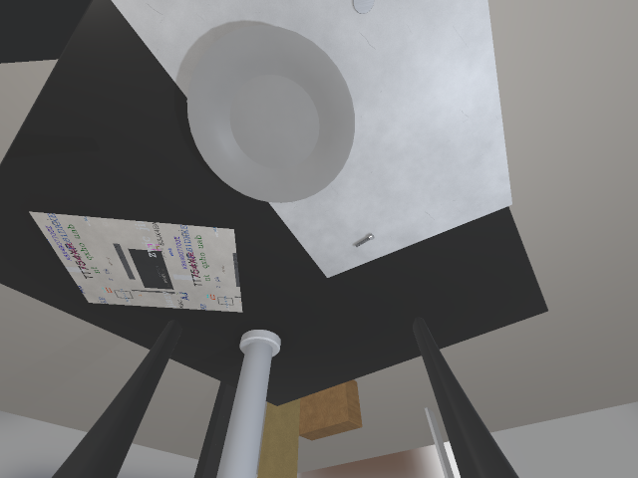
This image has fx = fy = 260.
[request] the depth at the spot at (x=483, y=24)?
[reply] The camera is 25.7 centimeters from the spot at (x=483, y=24).
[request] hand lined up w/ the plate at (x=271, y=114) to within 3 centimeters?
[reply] No
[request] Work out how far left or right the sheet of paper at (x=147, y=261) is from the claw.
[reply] It's 28.3 centimeters to the left.
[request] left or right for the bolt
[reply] right
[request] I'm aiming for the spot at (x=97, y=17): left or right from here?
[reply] Looks like left.
